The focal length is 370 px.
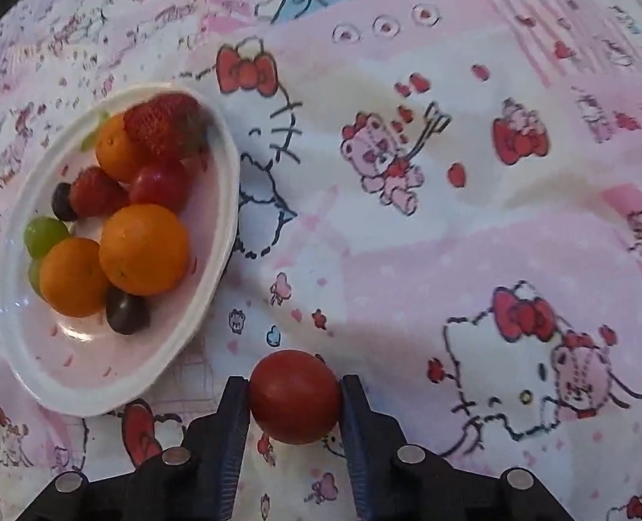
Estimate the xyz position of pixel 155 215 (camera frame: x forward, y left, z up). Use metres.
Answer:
(0.151, 0.073, 0.021)

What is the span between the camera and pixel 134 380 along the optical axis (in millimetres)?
141

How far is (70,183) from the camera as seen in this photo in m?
0.212

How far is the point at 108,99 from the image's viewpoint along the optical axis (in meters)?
0.199

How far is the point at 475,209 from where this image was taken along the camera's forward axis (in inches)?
5.42

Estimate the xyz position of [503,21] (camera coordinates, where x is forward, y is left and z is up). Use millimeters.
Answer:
(139, -94, 122)

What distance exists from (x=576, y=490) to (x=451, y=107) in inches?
6.22

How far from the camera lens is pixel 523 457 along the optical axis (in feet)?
0.308

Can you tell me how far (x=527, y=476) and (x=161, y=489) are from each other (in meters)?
0.079

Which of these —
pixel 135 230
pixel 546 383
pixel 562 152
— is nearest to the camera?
pixel 546 383

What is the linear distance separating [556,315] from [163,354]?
15.3cm

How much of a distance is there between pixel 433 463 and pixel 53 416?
222 millimetres

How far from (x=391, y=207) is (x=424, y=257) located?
0.089 ft

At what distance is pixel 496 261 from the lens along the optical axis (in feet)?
0.402

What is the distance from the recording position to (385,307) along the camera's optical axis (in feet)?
0.414

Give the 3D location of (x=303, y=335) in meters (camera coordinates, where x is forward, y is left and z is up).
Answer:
(0.135, 0.006, -0.028)

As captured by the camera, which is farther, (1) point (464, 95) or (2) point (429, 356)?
(1) point (464, 95)

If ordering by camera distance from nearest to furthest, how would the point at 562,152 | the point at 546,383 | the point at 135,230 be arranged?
the point at 546,383 → the point at 562,152 → the point at 135,230

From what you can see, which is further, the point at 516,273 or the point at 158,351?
the point at 158,351

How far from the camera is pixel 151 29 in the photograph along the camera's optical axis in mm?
234

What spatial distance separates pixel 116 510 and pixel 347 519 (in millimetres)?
86

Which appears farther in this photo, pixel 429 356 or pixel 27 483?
pixel 27 483

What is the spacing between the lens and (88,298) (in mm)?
160
